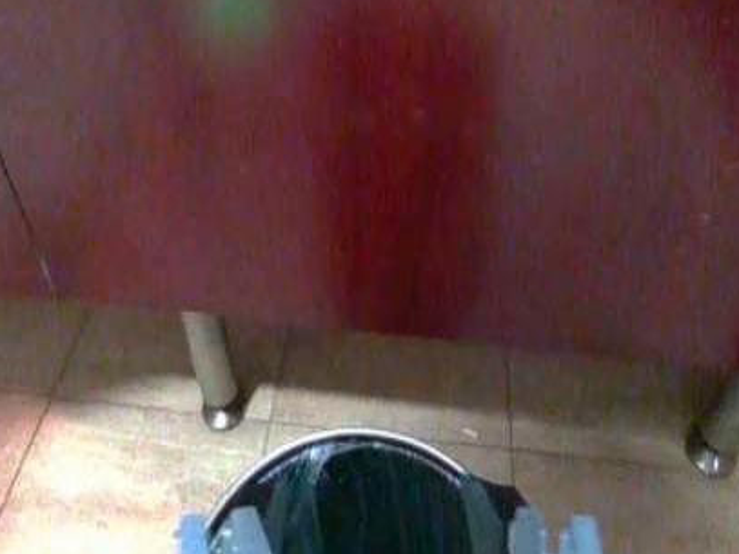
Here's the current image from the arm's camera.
distance from camera to the spot at pixel (431, 15)?
1) 421 mm
2) 96 mm
3) 201 mm
4) 46 mm
1) 421 mm
For this image, determine the depth of the spot at pixel (589, 29).
1) 417 mm
2) 144 mm
3) 205 mm
4) 292 mm
1) 417 mm
Along the viewing direction, how far away is the spot at pixel (580, 35)?
1) 420 mm
2) 134 mm
3) 287 mm
4) 196 mm
1) 420 mm
